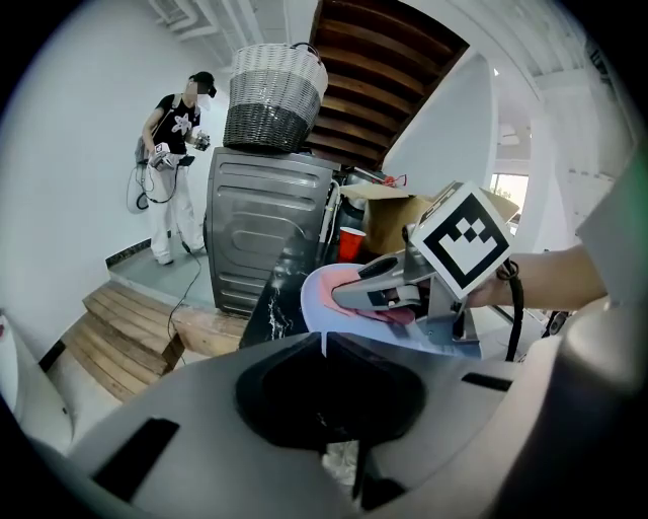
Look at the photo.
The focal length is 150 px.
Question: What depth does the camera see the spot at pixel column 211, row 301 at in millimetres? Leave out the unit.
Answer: 814

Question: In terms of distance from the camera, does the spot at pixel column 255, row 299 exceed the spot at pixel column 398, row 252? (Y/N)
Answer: Y

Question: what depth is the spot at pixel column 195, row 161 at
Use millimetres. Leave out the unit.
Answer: 1033

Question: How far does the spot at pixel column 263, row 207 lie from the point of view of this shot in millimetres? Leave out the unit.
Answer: 572

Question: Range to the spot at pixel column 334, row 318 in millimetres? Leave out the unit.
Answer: 172

